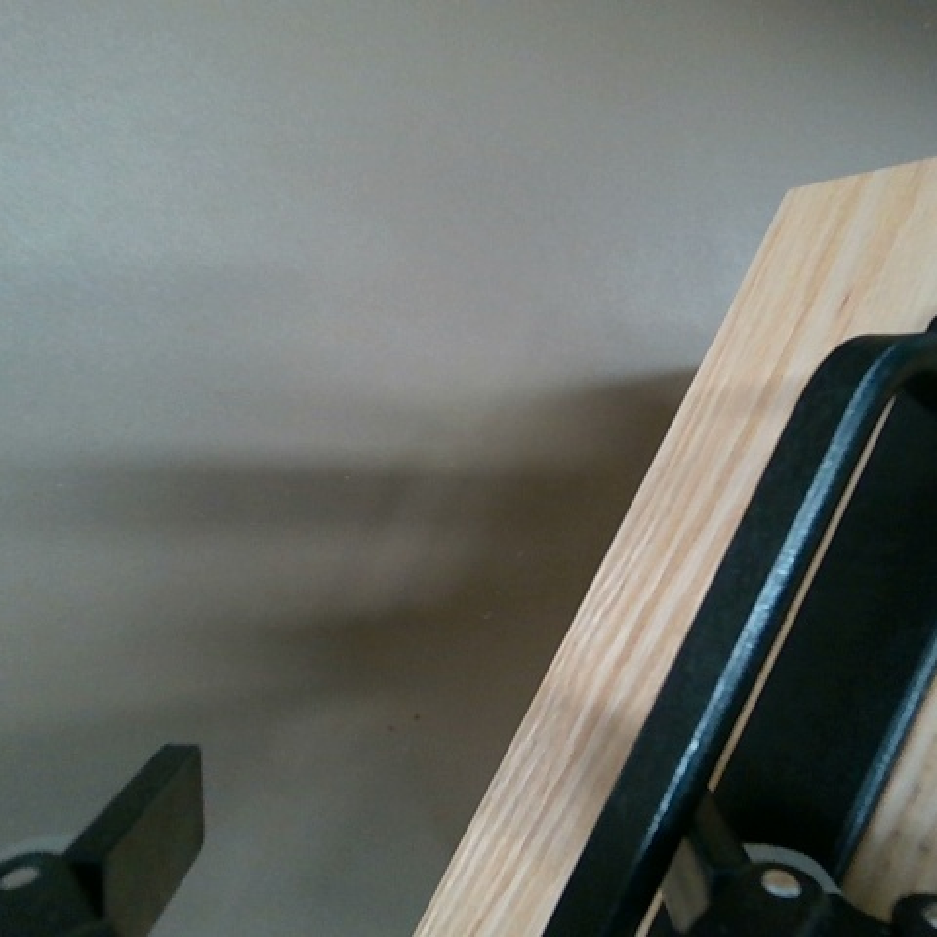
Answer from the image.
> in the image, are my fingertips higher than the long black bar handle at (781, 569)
No.
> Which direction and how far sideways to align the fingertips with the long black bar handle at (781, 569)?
Roughly 6.1 cm to the right for the long black bar handle at (781, 569).
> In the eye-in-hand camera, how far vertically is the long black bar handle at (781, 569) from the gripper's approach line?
You need 4.5 cm up.
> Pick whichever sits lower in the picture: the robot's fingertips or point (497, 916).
In the picture, point (497, 916) appears lower than the robot's fingertips.
